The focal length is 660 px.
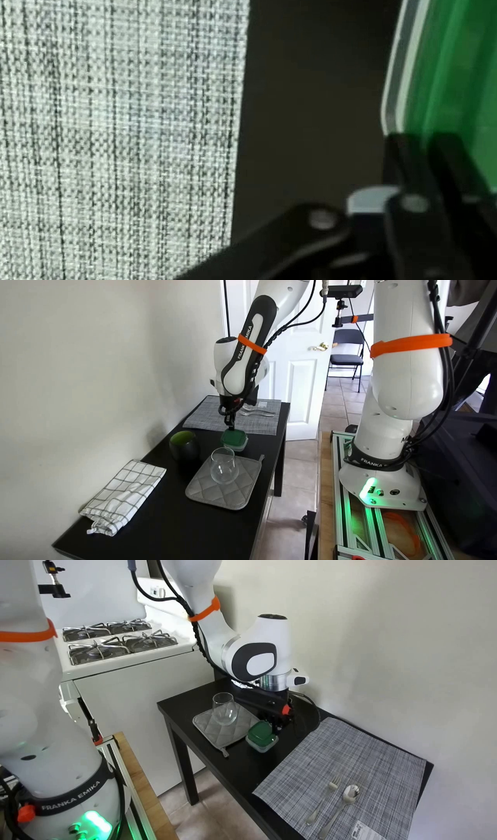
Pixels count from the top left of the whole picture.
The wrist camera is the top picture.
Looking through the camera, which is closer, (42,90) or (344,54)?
(344,54)

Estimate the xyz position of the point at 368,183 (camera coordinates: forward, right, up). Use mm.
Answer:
(236, 44, -16)

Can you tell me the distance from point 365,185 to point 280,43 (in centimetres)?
6.1

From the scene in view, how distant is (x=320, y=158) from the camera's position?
234 millimetres

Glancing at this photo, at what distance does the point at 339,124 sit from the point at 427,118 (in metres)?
0.067

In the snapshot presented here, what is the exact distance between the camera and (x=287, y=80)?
0.222 metres

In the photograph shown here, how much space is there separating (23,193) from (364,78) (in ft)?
0.447

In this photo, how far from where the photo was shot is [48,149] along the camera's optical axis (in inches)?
9.75

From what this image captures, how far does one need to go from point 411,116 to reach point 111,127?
0.117 meters

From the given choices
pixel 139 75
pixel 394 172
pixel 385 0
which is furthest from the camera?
pixel 139 75

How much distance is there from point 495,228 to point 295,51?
11.3 centimetres

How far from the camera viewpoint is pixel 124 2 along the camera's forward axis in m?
0.218

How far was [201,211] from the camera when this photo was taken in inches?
9.89

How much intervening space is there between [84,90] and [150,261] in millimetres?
74

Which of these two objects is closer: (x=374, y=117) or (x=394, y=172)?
(x=394, y=172)

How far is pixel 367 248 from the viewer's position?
0.123 metres

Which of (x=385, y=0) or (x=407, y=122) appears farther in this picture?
(x=385, y=0)

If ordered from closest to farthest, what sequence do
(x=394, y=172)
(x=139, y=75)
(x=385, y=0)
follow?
(x=394, y=172) → (x=385, y=0) → (x=139, y=75)

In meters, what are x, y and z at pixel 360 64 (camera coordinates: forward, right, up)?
(0.216, 0.037, 0.025)

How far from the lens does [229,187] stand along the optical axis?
0.803 feet

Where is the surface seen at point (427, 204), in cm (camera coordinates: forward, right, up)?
(12.6, 3.5, -1.2)

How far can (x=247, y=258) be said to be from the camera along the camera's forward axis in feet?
0.362

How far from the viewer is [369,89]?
0.720 ft
